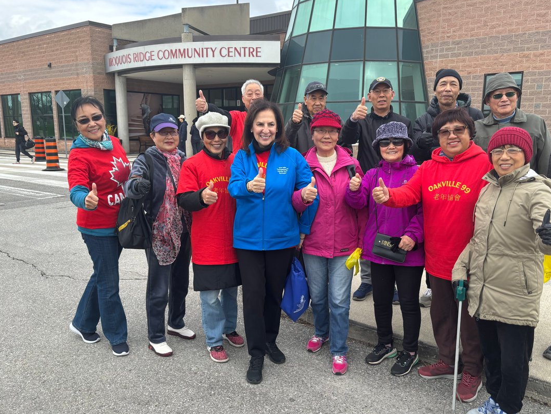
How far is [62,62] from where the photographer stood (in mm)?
25546

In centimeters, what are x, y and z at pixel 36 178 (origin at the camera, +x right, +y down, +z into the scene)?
(-797, -93, 1423)

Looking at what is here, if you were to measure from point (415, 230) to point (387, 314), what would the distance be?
0.75 m

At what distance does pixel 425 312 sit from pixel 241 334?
1.82 metres

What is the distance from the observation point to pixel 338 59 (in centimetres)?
1565

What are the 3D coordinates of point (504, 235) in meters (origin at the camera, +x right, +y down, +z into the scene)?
(1.32, 0.16, 2.41)

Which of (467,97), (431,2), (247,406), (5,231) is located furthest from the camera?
(431,2)

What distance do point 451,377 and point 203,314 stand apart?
1.97 metres

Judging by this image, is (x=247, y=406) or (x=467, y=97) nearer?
(x=247, y=406)

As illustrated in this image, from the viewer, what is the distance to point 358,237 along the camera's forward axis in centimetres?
339

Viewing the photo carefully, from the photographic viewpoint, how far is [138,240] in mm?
3288

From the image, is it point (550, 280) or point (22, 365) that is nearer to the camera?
point (22, 365)

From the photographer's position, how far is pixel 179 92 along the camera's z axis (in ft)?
96.2

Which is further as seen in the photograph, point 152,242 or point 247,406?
point 152,242

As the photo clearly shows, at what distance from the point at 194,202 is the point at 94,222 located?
2.95 feet

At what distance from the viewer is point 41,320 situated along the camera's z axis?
4216mm

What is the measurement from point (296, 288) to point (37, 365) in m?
2.15

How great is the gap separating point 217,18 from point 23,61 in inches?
538

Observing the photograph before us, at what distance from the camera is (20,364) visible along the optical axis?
339 centimetres

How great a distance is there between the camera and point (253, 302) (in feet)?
10.6

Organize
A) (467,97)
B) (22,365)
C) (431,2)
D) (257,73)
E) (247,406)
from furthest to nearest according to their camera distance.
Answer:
1. (257,73)
2. (431,2)
3. (467,97)
4. (22,365)
5. (247,406)

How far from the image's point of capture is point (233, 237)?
3.34 metres

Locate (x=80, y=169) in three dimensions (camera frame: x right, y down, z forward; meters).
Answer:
(-1.48, -0.29, 3.23)
